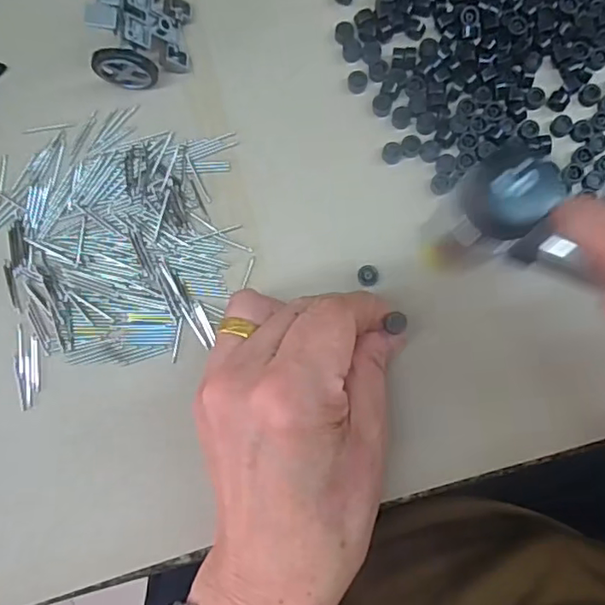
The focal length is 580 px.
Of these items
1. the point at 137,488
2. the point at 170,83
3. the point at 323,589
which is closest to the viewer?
the point at 323,589

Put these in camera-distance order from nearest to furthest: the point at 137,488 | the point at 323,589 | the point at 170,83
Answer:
the point at 323,589 < the point at 137,488 < the point at 170,83

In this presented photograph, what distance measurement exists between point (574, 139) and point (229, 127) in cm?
15.9

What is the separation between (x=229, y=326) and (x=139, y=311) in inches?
2.19

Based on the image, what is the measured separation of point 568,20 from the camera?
0.27 metres

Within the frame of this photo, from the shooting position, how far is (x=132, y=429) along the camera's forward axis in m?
0.26

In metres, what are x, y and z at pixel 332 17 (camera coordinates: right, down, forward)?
(0.014, -0.134, 0.277)

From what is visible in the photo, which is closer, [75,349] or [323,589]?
[323,589]

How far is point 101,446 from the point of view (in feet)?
0.84

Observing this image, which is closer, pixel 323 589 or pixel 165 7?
pixel 323 589

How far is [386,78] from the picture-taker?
10.62 inches

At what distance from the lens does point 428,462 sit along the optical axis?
254mm

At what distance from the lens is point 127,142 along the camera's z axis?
27.6 centimetres

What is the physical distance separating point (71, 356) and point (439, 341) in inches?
6.51

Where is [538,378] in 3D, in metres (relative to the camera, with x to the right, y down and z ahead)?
(0.106, 0.034, 0.255)

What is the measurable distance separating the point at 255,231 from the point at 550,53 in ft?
0.52

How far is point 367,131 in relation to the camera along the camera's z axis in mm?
268

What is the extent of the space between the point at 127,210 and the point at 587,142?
8.32 inches

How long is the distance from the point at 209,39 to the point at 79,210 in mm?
100

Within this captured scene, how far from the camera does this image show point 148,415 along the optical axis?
258mm

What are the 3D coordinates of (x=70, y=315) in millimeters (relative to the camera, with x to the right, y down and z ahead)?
(-104, 6, 265)

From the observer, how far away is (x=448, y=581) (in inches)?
10.59
